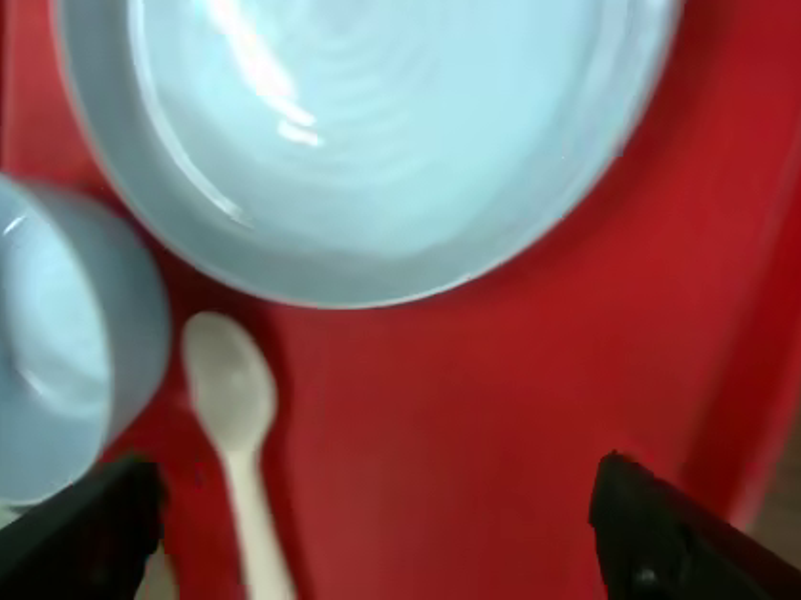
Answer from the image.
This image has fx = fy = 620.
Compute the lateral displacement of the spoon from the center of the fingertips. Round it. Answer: Close to 2in to the left.
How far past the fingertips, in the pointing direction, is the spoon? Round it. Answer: 4in.
